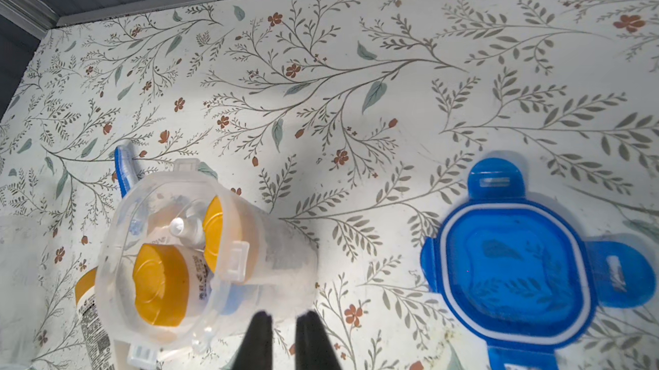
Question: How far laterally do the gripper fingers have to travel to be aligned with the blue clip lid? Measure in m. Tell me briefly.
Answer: For the blue clip lid: 0.146 m right.

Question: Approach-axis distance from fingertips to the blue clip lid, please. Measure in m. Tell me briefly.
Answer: Around 0.093 m to go.

